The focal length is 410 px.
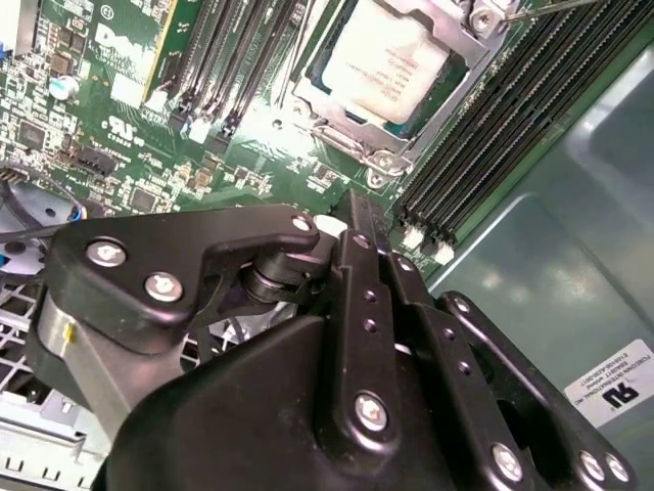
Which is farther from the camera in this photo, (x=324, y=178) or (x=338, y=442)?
(x=324, y=178)

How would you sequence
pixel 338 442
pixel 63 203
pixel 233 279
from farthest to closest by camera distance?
pixel 63 203
pixel 233 279
pixel 338 442

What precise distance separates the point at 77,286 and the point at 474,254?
0.638 feet

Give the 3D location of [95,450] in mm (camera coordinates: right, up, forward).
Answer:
(-121, -109, 210)

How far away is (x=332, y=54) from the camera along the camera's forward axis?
0.168 meters

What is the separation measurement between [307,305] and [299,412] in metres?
0.055

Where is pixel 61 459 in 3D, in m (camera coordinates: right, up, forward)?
(-0.142, -0.117, 0.215)

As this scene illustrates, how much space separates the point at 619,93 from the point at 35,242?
0.332 m

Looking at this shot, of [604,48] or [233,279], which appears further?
[604,48]

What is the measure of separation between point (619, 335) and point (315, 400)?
0.376ft

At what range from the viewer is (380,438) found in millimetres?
61

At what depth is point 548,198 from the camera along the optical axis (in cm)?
18.6

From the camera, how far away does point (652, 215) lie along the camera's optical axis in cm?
14.0

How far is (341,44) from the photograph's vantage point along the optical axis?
0.166 meters

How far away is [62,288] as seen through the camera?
0.069 metres

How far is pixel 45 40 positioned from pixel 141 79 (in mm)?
41

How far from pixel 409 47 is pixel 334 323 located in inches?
5.11

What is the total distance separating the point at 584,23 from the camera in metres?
0.165

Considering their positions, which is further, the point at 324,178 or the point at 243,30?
the point at 324,178

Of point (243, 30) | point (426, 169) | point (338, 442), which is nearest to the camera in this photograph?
point (338, 442)

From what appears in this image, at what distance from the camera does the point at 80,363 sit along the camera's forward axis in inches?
2.84

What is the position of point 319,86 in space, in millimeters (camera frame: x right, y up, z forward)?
(-3, 68, 177)

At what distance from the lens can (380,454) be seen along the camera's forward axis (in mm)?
60
